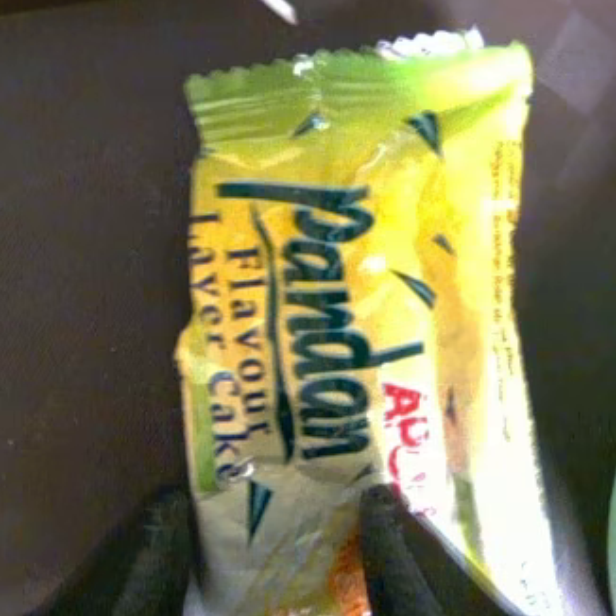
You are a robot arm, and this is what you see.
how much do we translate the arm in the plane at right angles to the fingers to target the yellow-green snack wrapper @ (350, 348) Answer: 12 mm to the right, then 29 mm up
